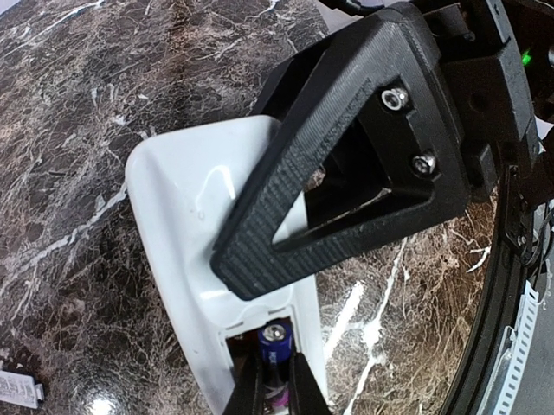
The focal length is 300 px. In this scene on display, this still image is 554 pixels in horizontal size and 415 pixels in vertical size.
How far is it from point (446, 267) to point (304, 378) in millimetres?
234

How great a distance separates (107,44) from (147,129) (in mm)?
129

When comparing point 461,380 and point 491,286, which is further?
point 491,286

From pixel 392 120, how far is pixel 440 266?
0.228m

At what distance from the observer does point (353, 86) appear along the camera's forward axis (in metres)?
0.065

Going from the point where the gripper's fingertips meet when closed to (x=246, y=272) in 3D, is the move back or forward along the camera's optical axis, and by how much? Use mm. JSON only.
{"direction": "back", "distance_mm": 21}

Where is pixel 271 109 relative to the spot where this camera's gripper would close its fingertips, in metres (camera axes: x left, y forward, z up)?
(0.002, 0.002, 0.087)

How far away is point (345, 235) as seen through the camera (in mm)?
77

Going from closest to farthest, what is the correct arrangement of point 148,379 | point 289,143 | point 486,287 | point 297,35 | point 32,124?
point 289,143 < point 148,379 < point 32,124 < point 486,287 < point 297,35

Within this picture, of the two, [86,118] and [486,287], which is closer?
[86,118]

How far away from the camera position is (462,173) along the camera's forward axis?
0.254 feet

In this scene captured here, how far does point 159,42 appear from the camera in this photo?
26.1 centimetres

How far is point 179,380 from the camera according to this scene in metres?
0.168

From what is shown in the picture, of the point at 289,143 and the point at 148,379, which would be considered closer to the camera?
the point at 289,143

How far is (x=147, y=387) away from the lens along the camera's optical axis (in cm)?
16.1

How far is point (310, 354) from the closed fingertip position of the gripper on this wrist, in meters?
0.013

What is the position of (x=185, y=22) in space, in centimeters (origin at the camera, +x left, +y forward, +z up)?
(9.4, 27.9, 20.8)

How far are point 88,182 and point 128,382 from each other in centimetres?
14.8

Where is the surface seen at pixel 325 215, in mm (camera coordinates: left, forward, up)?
(-18, 96, -2)

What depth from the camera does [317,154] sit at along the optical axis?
68mm

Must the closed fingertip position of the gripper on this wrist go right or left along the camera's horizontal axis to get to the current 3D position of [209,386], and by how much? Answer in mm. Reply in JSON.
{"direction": "left", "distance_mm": 23}

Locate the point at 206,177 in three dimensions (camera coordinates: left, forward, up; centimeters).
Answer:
(1.6, 7.2, 0.8)

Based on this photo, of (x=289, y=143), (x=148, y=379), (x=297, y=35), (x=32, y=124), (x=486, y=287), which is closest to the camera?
(x=289, y=143)

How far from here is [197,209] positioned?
0.234 feet

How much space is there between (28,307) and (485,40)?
278mm

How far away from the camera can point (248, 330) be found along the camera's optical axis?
0.288 ft

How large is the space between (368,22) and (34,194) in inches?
9.68
